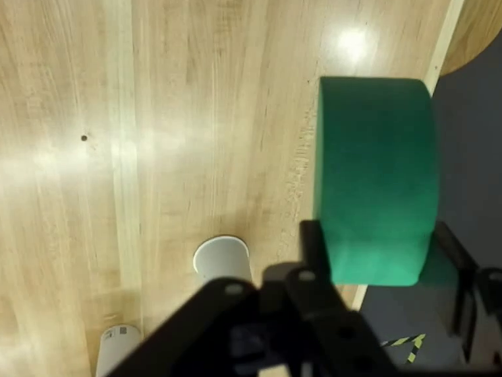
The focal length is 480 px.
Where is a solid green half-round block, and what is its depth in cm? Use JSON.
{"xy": [377, 171], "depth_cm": 16.0}
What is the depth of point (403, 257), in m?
0.16
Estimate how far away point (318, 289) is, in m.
0.12
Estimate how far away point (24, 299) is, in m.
0.63
